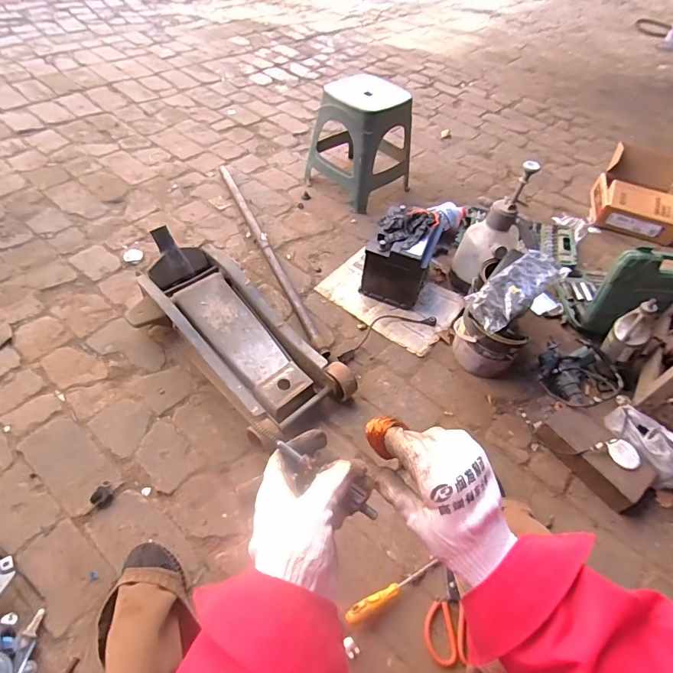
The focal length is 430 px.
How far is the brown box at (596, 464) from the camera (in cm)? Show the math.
Endpoints: (550, 415), (641, 498)
True span ≈ 28.1 cm
Apparent span = √((641 − 550)² + (498 − 415)²) = 123 px
Depth = focal length × true span / apparent span = 430 × 28.1 / 123 = 98.2 cm
